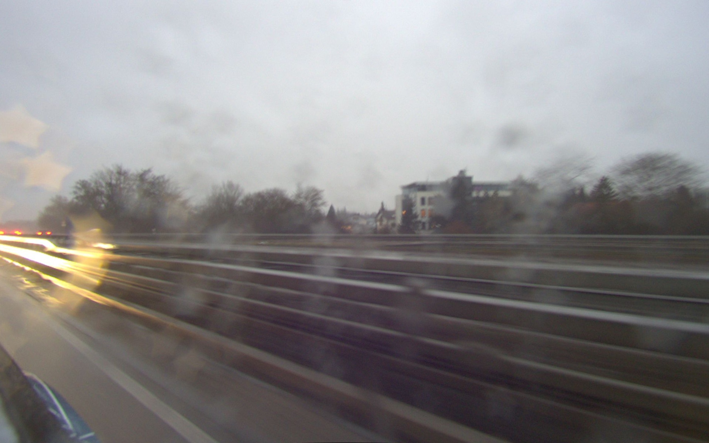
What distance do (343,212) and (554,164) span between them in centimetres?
2955

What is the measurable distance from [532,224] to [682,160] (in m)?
12.8

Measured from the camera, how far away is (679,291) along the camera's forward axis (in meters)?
2.71

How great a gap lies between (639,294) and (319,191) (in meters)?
57.4

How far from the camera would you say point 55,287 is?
9.86 m

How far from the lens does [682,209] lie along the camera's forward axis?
82.9 ft

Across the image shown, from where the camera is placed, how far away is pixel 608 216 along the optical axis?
28.5m

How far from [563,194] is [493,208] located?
45.8 m

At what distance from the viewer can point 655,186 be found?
33.2 meters

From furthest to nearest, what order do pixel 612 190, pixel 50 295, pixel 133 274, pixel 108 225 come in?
pixel 108 225 → pixel 612 190 → pixel 133 274 → pixel 50 295

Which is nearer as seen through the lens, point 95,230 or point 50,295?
point 50,295

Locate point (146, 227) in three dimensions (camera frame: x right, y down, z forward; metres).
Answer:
(-29.09, 0.98, 52.94)

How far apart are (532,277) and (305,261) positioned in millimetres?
11537

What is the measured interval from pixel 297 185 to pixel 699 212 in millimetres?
49075

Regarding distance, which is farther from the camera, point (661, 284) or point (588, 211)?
point (588, 211)

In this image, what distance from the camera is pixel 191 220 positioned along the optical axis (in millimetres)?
46724

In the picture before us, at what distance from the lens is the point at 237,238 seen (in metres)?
30.6

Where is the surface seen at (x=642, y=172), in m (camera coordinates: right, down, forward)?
(26.28, -4.18, 33.00)

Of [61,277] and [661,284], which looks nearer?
[661,284]

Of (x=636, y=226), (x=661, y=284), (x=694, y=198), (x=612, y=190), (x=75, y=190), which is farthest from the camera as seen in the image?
(x=75, y=190)

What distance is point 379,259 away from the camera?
4410 millimetres

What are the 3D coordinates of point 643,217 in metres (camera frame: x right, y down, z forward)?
(21.51, -0.19, 26.96)

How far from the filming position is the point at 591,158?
3317cm
